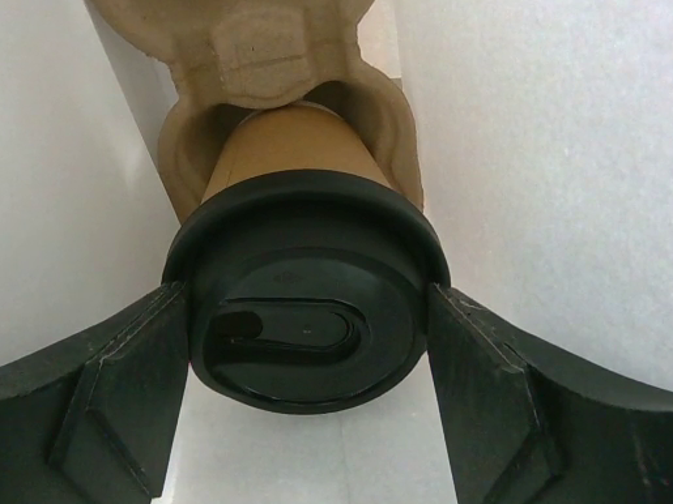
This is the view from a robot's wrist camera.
If the photo is trimmed a little at a time from the bottom, which of the brown cardboard cup carrier near [248, 39] or the black lid near [303, 333] gets cut off first?
the black lid
In pixel coordinates where y counts downward from the top row, which of the brown cardboard cup carrier near [248, 39] or the black lid near [303, 333] has the larger y value?
the black lid
